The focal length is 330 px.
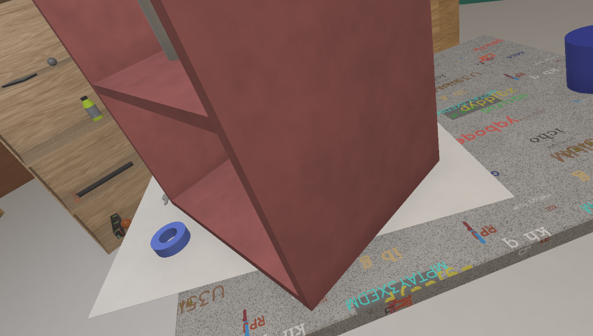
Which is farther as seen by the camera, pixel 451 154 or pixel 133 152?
pixel 133 152

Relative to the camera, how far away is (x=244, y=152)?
10.37 inches

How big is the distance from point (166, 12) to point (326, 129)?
17.4cm

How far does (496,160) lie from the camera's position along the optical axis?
491mm

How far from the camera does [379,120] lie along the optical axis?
383 mm

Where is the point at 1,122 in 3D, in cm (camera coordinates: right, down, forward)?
(-132.8, -20.6, 148.8)

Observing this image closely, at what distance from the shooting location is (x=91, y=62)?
49.4cm

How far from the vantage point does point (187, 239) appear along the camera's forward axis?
548 millimetres

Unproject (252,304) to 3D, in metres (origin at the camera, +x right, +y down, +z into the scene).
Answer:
(-0.055, 0.172, 0.416)

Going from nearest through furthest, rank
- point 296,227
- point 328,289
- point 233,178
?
point 296,227
point 328,289
point 233,178

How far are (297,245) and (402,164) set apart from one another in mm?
198

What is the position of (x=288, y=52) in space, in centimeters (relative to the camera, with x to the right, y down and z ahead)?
(-0.7, -9.4, 26.9)

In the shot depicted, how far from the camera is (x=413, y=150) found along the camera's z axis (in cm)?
45.9

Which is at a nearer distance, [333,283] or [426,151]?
[333,283]

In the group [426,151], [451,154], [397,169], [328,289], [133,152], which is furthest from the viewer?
[133,152]

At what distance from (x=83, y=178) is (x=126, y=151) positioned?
255 millimetres

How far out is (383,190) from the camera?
429 mm

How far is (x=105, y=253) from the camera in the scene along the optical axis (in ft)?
5.646

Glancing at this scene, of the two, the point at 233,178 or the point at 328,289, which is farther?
the point at 233,178

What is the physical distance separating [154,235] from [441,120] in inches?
21.72

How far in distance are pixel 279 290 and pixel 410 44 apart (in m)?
0.341

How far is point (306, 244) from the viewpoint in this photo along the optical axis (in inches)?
13.67

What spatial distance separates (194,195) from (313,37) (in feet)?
1.425
